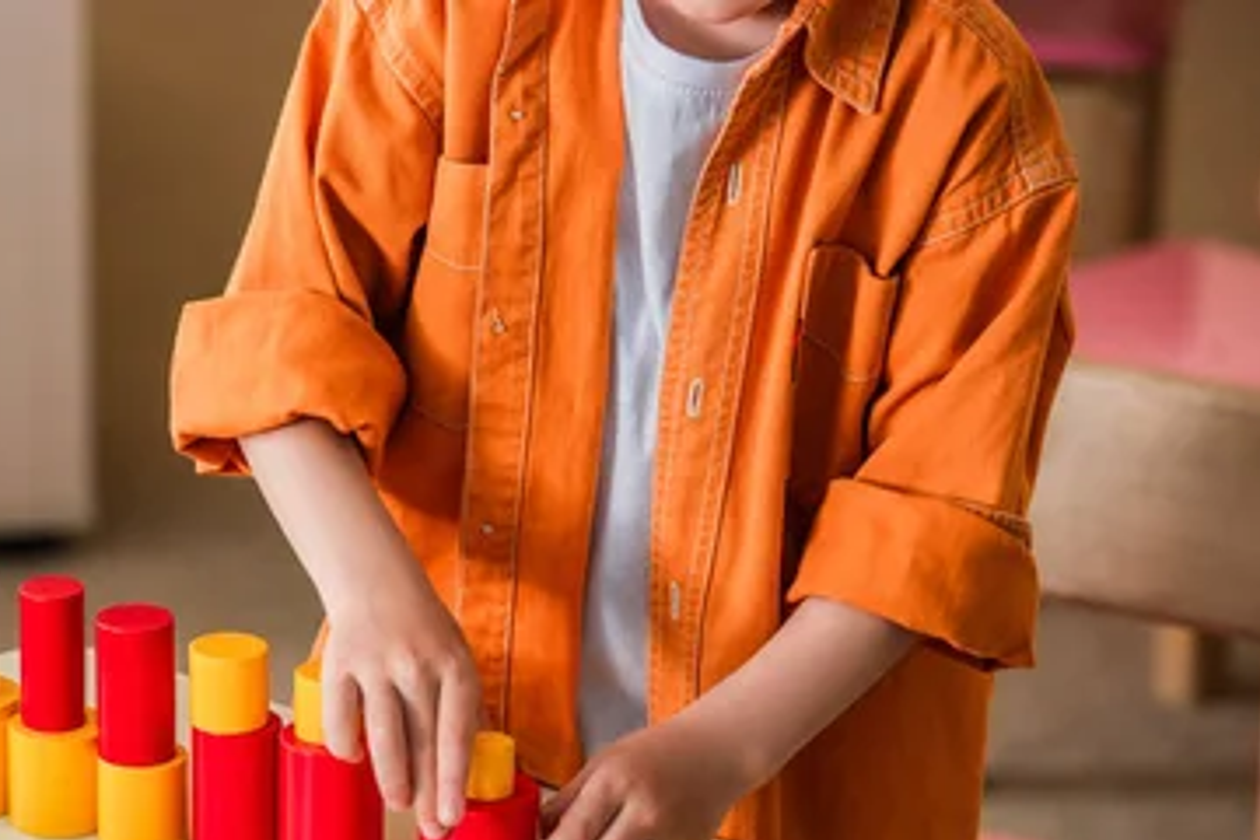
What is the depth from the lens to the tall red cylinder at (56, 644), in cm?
201.4
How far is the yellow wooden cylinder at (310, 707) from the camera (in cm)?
197.4
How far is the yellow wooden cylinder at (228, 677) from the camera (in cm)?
197.8
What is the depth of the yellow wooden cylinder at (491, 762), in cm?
190.9
